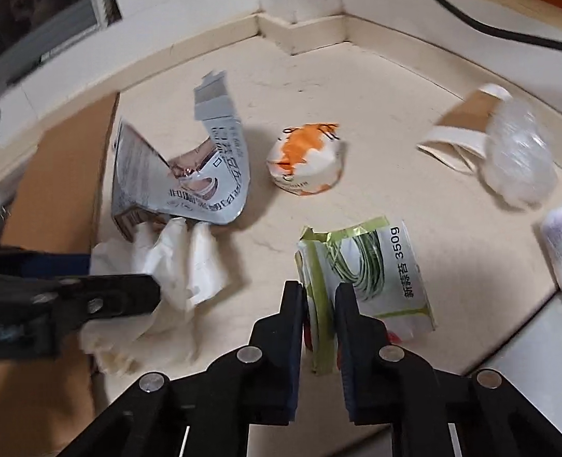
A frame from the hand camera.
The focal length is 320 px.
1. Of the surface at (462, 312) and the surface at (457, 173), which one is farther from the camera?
The surface at (457, 173)
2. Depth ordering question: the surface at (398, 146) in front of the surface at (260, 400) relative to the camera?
No
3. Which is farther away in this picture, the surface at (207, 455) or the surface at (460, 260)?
The surface at (460, 260)
